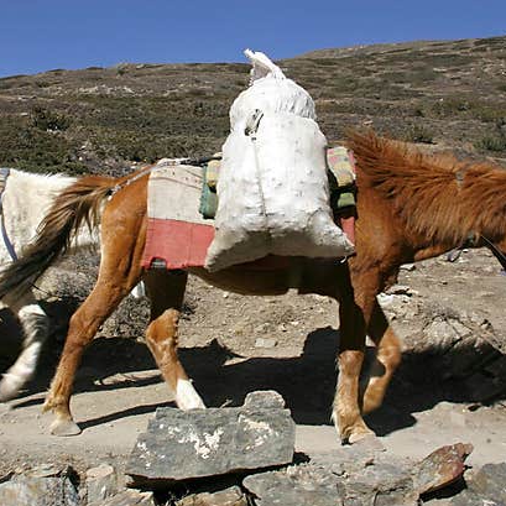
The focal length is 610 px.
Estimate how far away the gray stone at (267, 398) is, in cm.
388.9
